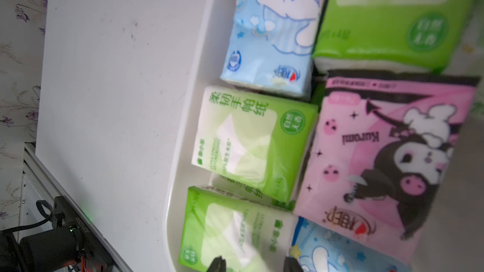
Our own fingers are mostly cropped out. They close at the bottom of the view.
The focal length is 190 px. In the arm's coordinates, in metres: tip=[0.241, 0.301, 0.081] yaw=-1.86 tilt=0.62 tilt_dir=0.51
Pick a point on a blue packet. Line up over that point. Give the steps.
Blue packet: at (267, 40)
Spot straight below the gripper: (261, 255)
Offset right in the image ≈ 0.003 m
Offset up in the image ≈ 0.107 m
Image right, in the arm's axes = (cos(yaw), sin(yaw)) = (cos(-1.86), sin(-1.86)) = (-0.285, -0.958)
Image up, in the arm's axes = (-sin(yaw), cos(yaw)) = (0.958, -0.285)
Move = offset right · image right + offset up · image up = 0.003 · (-0.285, -0.958) + 0.107 · (0.958, -0.285) = (0.102, -0.033) m
New position = tip + move = (0.241, 0.301) + (0.102, -0.033) = (0.343, 0.268) m
Distance to move = √(0.102² + (-0.033)²) = 0.107 m
Lined up to begin with (within 0.02 m)? 0.107 ≥ 0.02, so no
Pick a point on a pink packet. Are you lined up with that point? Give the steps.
Pink packet: at (389, 155)
Spot straight below the gripper: (261, 255)
Offset right in the image ≈ 0.057 m
Offset up in the image ≈ 0.053 m
Image right, in the arm's axes = (cos(yaw), sin(yaw)) = (cos(-1.86), sin(-1.86)) = (-0.285, -0.958)
Image up, in the arm's axes = (-sin(yaw), cos(yaw)) = (0.958, -0.285)
Move = offset right · image right + offset up · image up = 0.057 · (-0.285, -0.958) + 0.053 · (0.958, -0.285) = (0.035, -0.070) m
New position = tip + move = (0.241, 0.301) + (0.035, -0.070) = (0.276, 0.231) m
Distance to move = √(0.035² + (-0.070)²) = 0.078 m
Lined up (within 0.02 m)? 0.078 ≥ 0.02, so no
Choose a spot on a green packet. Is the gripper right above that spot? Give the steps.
Green packet: at (231, 231)
Spot straight below the gripper: (261, 255)
Offset right in the image ≈ -0.019 m
Offset up in the image ≈ 0.010 m
Image right, in the arm's axes = (cos(yaw), sin(yaw)) = (cos(-1.86), sin(-1.86)) = (-0.285, -0.958)
Image up, in the arm's axes = (-sin(yaw), cos(yaw)) = (0.958, -0.285)
Move = offset right · image right + offset up · image up = -0.019 · (-0.285, -0.958) + 0.010 · (0.958, -0.285) = (0.015, 0.015) m
New position = tip + move = (0.241, 0.301) + (0.015, 0.015) = (0.256, 0.316) m
Distance to move = √(0.015² + 0.015²) = 0.021 m
Lined up (within 0.02 m)? 0.021 ≥ 0.02, so no
